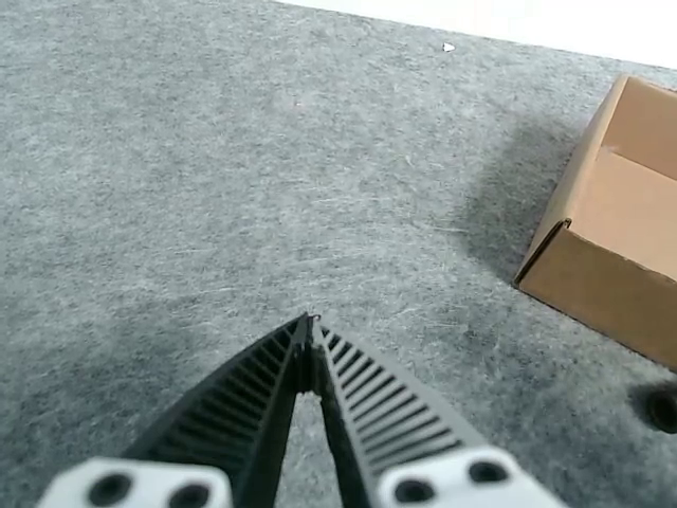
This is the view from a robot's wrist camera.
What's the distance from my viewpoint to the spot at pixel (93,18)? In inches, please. 14.2 inches
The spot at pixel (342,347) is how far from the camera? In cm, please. 11.0 centimeters
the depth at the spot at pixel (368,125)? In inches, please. 12.4 inches
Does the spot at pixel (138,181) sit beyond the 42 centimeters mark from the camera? no
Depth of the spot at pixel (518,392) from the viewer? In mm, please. 205 millimeters
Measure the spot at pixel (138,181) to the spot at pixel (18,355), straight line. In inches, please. 4.2 inches
